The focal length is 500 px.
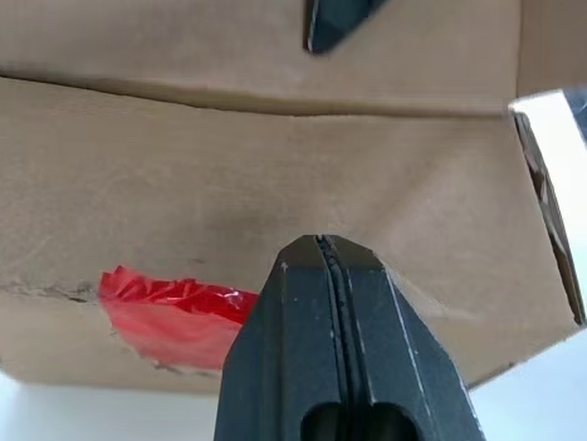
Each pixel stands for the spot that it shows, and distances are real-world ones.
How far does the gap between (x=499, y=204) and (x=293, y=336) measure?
80 mm

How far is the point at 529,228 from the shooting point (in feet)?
0.393

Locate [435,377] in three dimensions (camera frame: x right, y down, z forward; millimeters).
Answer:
(18, 20, 62)

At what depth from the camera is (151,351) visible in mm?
96

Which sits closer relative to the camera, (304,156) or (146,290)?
(146,290)

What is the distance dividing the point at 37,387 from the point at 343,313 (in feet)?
0.432

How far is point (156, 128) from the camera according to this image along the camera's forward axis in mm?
120

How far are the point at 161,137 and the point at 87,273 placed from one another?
39mm

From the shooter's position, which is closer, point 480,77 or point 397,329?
point 397,329

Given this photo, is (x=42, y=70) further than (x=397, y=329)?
Yes

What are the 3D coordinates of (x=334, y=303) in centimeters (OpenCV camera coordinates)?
(0.6, 1.1, 6.8)

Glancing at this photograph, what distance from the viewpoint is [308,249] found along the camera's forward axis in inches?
3.31

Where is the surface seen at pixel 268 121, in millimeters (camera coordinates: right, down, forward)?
(-6, -25, 125)

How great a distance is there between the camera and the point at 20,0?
116 millimetres

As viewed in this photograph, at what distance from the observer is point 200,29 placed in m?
0.124

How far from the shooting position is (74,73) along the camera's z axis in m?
0.128

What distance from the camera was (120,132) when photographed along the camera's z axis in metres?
0.118

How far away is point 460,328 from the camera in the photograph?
0.106 m

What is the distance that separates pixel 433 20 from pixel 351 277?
8.3 centimetres

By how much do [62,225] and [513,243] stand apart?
0.331 feet
